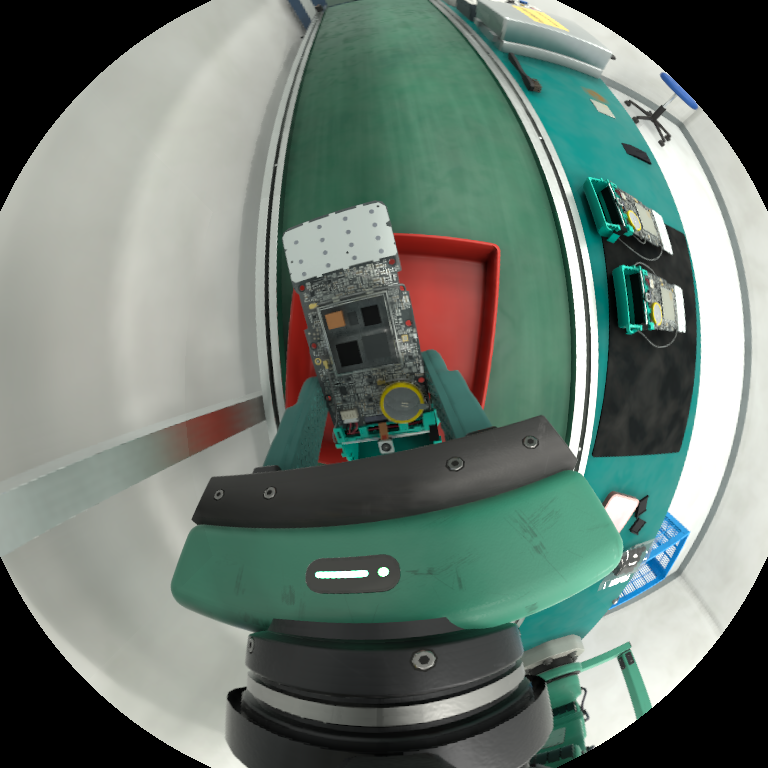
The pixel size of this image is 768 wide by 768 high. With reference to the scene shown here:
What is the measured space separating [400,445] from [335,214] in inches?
6.09

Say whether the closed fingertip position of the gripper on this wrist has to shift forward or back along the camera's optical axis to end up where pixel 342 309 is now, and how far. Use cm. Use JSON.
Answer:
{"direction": "back", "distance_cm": 2.5}

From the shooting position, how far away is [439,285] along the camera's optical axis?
0.218 m

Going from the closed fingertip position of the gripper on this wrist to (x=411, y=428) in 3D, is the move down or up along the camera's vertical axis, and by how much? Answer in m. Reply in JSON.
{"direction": "down", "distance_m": 0.030}

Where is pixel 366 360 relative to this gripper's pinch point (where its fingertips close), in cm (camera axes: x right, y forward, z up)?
(-0.3, -1.6, 0.9)

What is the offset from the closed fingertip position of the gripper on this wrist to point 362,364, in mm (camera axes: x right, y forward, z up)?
(-5, -15, 7)

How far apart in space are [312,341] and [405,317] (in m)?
0.053

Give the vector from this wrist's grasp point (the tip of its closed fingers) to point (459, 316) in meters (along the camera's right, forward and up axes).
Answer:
(0.076, 0.067, 0.058)

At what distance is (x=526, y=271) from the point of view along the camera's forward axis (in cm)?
20.2

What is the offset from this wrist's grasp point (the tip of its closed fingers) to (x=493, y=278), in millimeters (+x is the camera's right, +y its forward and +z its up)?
(94, 25, 81)

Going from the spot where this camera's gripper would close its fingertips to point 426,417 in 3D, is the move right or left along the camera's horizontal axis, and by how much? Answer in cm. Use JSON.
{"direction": "right", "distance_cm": 3.1}

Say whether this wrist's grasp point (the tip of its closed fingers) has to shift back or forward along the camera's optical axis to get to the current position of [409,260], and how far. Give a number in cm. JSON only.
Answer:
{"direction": "forward", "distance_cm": 6.7}

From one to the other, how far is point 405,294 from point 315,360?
0.061 meters

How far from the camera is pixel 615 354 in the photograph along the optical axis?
187 millimetres

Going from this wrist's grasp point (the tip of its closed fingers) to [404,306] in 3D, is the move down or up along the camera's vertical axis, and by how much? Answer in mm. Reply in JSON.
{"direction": "up", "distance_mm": 35}

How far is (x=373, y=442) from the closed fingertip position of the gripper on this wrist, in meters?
0.058

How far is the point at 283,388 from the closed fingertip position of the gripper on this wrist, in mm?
149

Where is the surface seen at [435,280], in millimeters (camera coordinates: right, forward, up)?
(48, 218, 96)

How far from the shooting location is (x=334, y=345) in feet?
0.444

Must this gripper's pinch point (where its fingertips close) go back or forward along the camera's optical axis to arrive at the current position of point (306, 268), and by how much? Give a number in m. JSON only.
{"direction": "back", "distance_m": 0.031}
